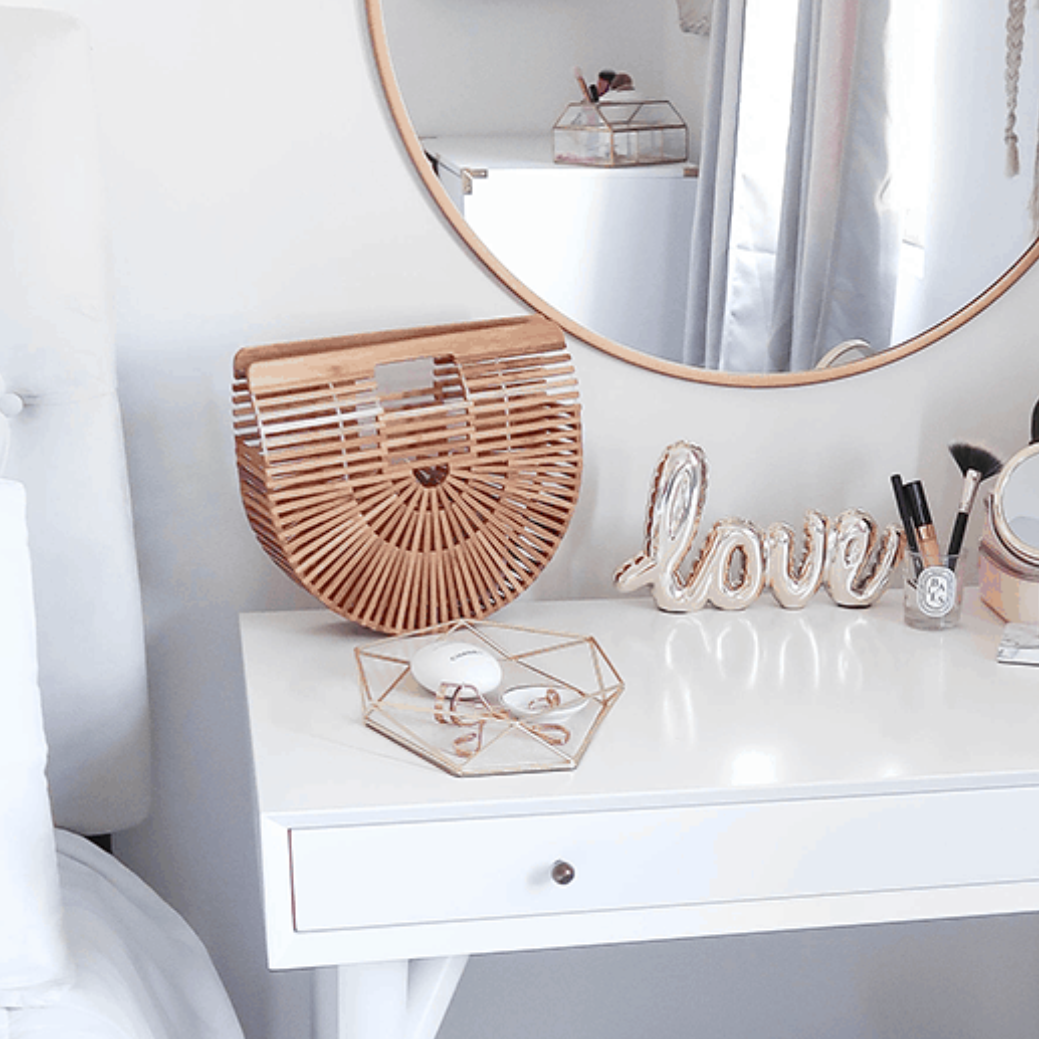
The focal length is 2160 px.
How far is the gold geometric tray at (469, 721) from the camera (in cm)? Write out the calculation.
Edge pixels: (362, 701), (624, 684)
Actual size across the line of sight ≈ 20.2 cm
Size in the image = sqrt((624 - 362)^2 + (701 - 684)^2) = 263 px
Depth = focal length * actual size / size in the image = 2160 * 20.2 / 263 = 165.9 cm
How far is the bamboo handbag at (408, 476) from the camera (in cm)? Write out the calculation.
Edge pixels: (238, 469), (582, 469)
Actual size across the line of sight ≈ 28.7 cm
Size in the image = 582 - 238 = 344 px
Depth = focal length * actual size / size in the image = 2160 * 28.7 / 344 = 180.2 cm
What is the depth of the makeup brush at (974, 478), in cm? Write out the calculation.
Edge pixels: (957, 442), (953, 571)
Actual size across the line of sight ≈ 12.0 cm
Size in the image = sqrt((957 - 953)^2 + (571 - 442)^2) = 129 px
Depth = focal length * actual size / size in the image = 2160 * 12.0 / 129 = 200.9 cm
